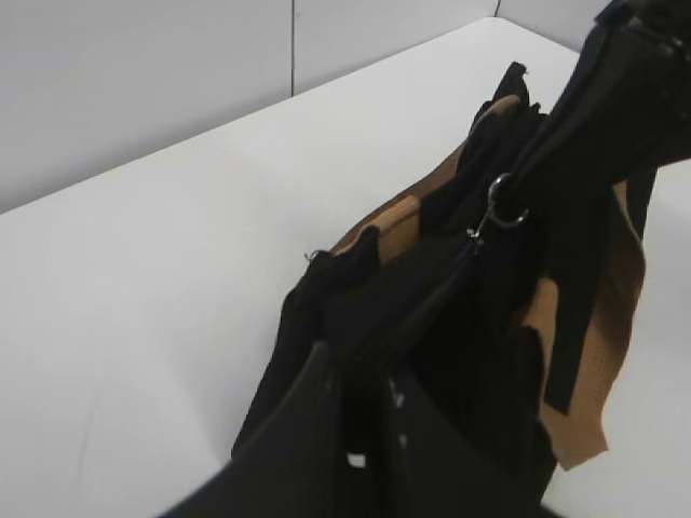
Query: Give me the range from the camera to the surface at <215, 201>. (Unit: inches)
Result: 18.6 inches
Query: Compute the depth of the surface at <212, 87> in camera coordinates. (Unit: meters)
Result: 0.555 meters
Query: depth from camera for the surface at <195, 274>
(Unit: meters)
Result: 0.414 meters
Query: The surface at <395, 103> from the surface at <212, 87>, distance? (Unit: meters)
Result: 0.203 meters
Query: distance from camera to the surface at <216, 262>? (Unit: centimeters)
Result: 42.4 centimeters
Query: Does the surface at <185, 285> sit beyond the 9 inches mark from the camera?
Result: yes
